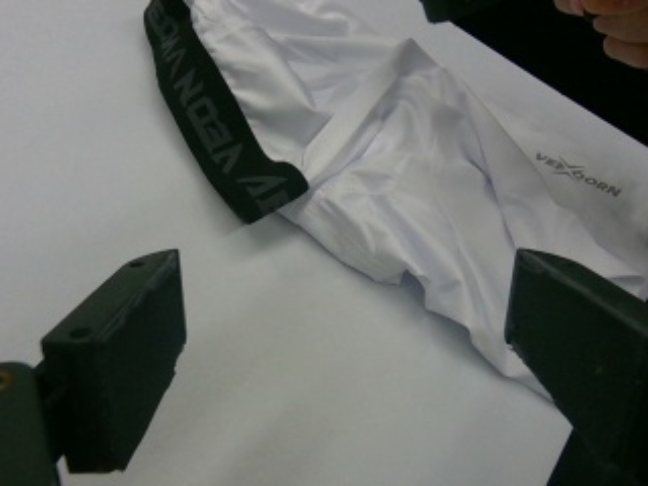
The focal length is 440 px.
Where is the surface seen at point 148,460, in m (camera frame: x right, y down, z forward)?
(-0.064, 0.079, 0.157)

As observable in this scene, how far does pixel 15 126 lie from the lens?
8.88 inches

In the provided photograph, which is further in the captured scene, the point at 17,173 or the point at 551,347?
the point at 17,173

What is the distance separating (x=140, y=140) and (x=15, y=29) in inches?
4.85

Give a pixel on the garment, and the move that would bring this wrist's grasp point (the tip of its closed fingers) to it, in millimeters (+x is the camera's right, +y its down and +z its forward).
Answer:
(389, 173), offset (33, -49, 158)

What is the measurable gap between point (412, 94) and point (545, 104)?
0.139 metres

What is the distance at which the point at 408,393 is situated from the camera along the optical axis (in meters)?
0.202

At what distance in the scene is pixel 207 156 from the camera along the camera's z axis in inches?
9.31

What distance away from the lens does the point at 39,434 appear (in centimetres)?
5.2

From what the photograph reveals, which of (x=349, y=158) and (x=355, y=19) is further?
(x=355, y=19)

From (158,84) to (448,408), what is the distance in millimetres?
237

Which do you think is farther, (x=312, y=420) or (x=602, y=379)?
(x=312, y=420)

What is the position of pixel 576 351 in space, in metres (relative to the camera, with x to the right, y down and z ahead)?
(0.046, 0.020, 0.081)

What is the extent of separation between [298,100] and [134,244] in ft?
0.413

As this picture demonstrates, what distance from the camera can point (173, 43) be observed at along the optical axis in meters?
0.257

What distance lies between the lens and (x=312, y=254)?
0.768 feet

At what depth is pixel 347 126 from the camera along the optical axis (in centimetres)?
29.1

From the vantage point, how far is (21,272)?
18.2 cm
